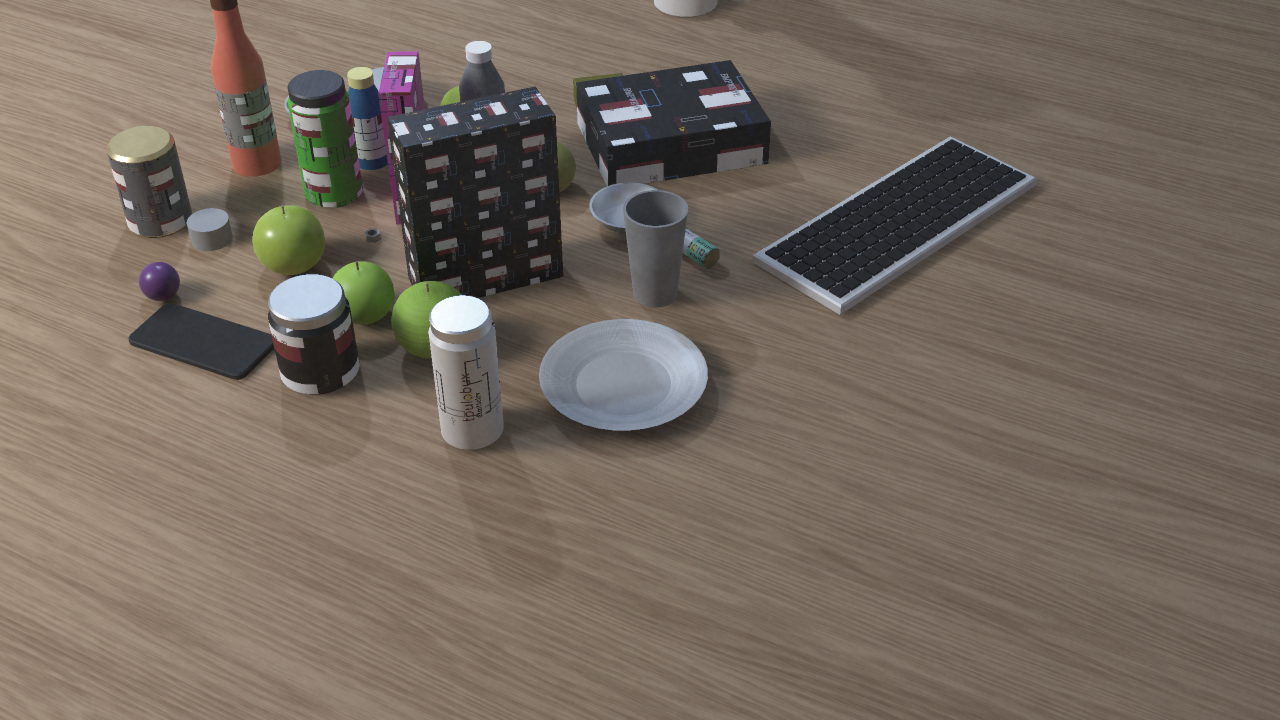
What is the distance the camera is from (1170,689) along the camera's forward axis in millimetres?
1224

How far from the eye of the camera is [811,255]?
165.1 cm

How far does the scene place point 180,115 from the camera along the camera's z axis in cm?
191.3

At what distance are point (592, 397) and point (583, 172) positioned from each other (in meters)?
0.415

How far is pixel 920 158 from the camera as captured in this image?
1.799m

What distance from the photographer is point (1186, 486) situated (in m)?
1.401

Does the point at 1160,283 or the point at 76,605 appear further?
the point at 1160,283

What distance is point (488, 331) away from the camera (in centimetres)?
136.3

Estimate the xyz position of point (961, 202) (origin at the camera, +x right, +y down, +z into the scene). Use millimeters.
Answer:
(376, -184, 1729)

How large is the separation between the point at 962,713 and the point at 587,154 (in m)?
0.897

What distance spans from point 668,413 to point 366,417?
0.302 metres

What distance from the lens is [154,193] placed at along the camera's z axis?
1668 mm

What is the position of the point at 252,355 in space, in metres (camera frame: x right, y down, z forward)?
(-0.403, -0.005, 1.538)

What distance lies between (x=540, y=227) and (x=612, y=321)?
0.437 feet

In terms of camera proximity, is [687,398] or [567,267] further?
[567,267]

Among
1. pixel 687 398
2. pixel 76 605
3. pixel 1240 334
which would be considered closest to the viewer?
pixel 76 605

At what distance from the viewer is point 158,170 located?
5.429 feet
